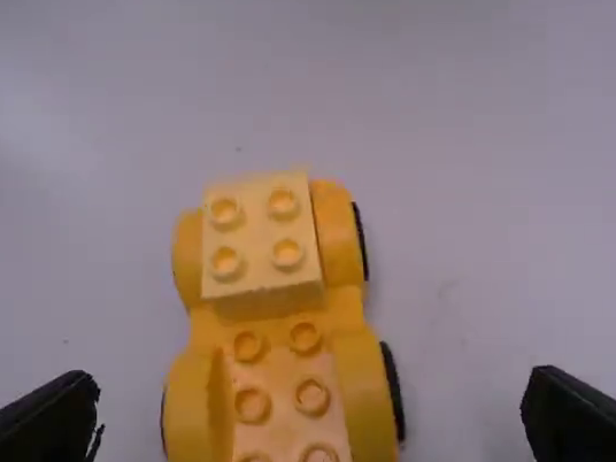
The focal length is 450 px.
Of the spot at [449, 75] and the pale yellow block located at [262, 237], the one nearer the lens is the pale yellow block located at [262, 237].
Seen from the camera, the spot at [312, 408] lies at a depth of 11.2 centimeters.
The spot at [594, 249] sits 14.9 centimeters from the camera.
The spot at [241, 152] sits 19.3 centimeters from the camera.
The spot at [144, 147] is at a depth of 20.3 centimeters.
